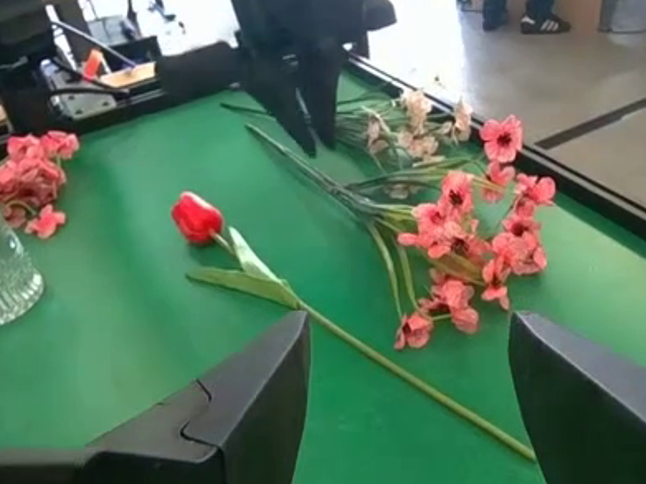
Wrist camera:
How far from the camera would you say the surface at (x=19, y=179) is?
The camera is 51.1 cm from the surface at (x=19, y=179).
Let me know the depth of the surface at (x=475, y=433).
Its depth is about 28.9 cm.
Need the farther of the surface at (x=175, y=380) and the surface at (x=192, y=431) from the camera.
I think the surface at (x=175, y=380).
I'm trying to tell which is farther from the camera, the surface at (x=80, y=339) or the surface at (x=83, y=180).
The surface at (x=83, y=180) is further.
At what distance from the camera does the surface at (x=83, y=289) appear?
Close to 43.4 cm.
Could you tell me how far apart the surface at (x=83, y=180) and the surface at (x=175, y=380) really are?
They're about 30.6 cm apart.
